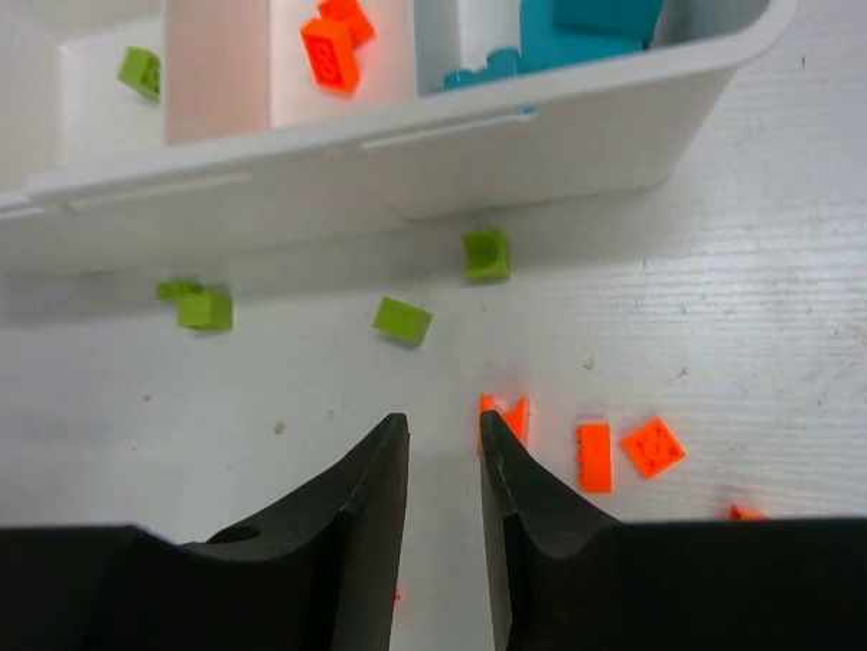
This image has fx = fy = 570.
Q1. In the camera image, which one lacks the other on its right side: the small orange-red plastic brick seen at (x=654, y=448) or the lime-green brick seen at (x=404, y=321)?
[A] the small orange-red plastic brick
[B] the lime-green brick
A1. A

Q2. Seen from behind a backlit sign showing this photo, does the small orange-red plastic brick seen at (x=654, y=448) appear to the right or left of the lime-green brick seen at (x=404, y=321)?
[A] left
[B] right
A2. A

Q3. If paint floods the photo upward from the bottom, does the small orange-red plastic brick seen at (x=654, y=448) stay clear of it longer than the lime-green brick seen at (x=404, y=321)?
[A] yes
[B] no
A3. B

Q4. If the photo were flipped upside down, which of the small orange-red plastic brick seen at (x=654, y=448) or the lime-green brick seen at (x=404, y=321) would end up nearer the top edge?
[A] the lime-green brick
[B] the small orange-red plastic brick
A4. B

